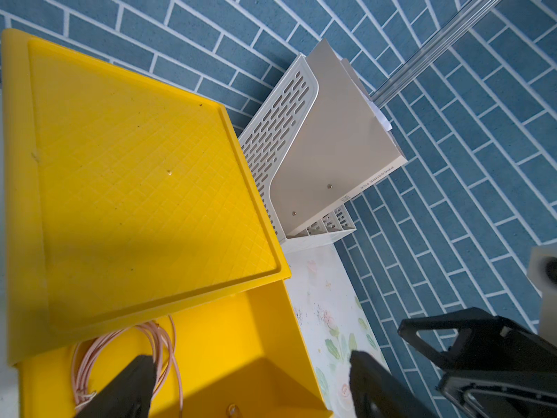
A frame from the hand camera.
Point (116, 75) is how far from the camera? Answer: approximately 0.192 m
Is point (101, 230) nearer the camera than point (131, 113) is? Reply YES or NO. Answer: YES
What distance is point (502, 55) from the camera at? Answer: approximately 0.593 m
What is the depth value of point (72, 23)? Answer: approximately 0.328 m
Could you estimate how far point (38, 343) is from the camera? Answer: approximately 0.087 m
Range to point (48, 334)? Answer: approximately 0.090 m
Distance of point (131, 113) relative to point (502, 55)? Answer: approximately 0.762 m
